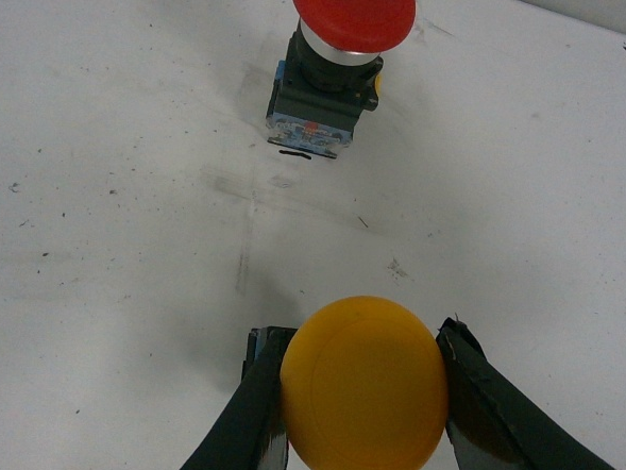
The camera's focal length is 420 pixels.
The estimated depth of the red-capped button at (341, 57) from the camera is 0.13 meters.
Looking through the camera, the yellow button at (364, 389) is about 0.08 meters away.
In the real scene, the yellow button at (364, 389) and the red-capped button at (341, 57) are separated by 0.10 meters, point to point.
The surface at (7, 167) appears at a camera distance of 0.16 meters.
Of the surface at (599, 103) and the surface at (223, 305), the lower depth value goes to the surface at (223, 305).
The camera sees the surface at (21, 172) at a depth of 0.16 meters.
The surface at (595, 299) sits 0.20 meters from the camera.
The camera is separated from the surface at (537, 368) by 0.19 meters.
